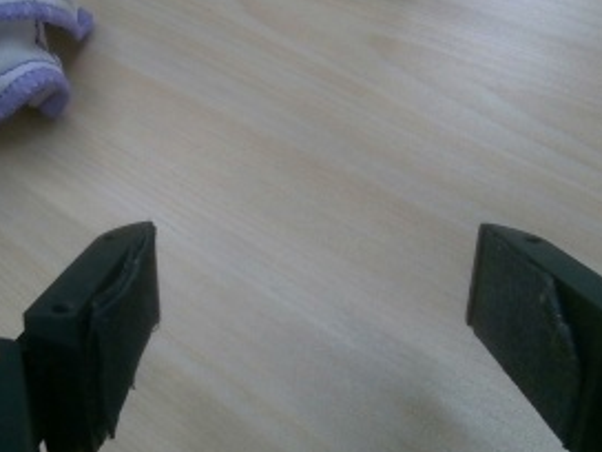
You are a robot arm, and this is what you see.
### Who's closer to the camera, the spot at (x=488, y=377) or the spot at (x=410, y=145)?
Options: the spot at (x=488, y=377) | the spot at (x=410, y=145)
the spot at (x=488, y=377)

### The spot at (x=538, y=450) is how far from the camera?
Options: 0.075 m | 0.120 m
0.120 m

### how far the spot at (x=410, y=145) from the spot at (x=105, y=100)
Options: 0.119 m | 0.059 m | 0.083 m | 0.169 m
0.119 m

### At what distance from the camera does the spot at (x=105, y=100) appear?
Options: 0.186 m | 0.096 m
0.186 m

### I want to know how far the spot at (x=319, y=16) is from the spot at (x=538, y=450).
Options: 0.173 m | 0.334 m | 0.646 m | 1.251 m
0.173 m

